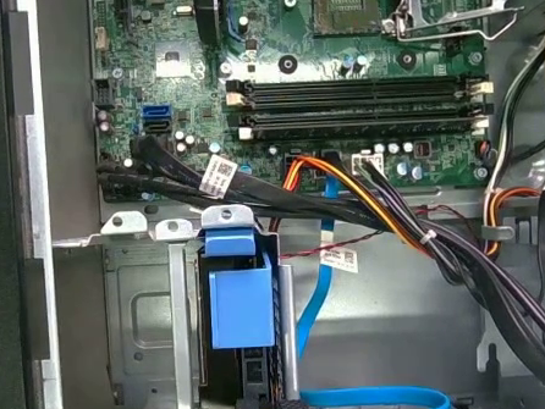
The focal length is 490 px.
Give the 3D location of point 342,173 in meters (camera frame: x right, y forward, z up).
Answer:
(0.037, 0.264, 0.016)

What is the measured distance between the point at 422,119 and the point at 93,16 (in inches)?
8.36

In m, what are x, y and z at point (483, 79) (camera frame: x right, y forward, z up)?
(0.128, 0.308, 0.075)

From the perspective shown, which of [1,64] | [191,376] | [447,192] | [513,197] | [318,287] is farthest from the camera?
[447,192]

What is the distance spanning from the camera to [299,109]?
0.993 feet

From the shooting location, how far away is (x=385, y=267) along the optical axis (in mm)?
330

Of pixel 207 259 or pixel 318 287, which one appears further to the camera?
pixel 318 287

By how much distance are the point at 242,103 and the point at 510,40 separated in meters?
0.184

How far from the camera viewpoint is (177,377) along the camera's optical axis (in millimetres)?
161

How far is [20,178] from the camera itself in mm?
144

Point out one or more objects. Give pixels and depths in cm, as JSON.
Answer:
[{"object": "grey metal drive cage", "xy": [137, 327], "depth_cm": 30.8}, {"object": "disk", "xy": [241, 304], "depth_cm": 16.1}]

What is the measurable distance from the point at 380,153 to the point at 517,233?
3.53 inches

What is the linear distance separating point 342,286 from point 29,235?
0.735ft

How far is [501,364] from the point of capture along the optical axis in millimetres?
273

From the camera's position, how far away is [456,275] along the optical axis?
0.828ft

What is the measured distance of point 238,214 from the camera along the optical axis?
16.1 centimetres

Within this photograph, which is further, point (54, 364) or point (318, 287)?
point (318, 287)

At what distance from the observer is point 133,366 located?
305mm
